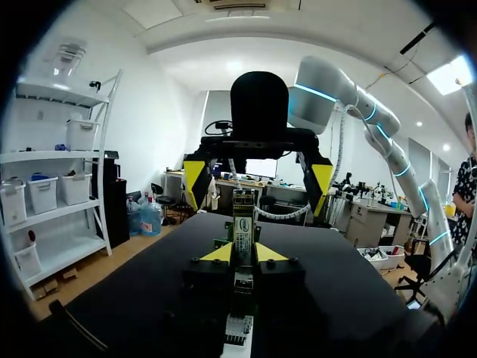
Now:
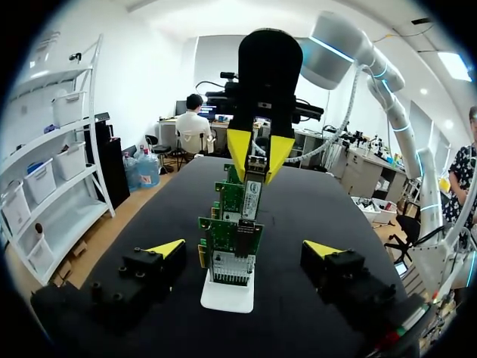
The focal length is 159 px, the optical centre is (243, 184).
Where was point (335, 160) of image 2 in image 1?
[339, 215]
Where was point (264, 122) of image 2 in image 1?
[269, 181]
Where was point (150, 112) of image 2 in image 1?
[158, 160]
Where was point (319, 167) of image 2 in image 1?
[323, 224]
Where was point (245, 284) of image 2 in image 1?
[241, 343]
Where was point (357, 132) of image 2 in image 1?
[360, 183]
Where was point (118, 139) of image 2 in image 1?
[124, 181]
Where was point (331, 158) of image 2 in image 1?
[335, 214]
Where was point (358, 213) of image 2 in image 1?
[365, 264]
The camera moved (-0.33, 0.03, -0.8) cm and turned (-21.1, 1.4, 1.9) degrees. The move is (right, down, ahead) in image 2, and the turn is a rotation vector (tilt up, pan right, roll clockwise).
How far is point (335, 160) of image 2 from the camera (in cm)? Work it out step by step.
In image 1: (339, 215)
Lens distortion: too large to triangulate
Depth by eye ≈ 225.2 cm
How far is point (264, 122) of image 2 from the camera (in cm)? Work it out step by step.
In image 1: (269, 181)
Lens distortion: small
Corrected for the turn = (269, 181) rotated by (21.1, -1.4, -1.9) degrees = (266, 118)
Parallax in y = 118 − 122 = -4 px, too small to triangulate
Depth by eye ≈ 255.9 cm
